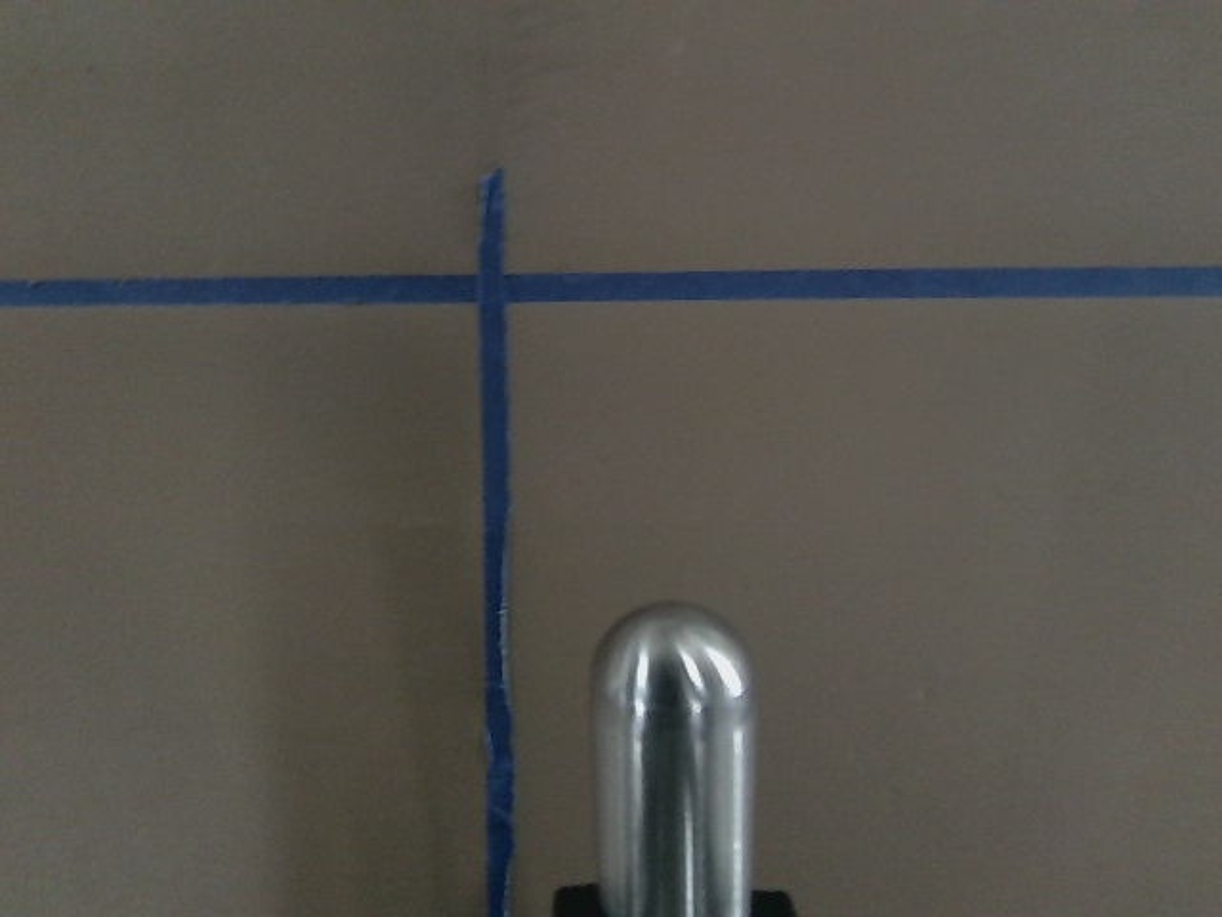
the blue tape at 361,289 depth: 309 mm.
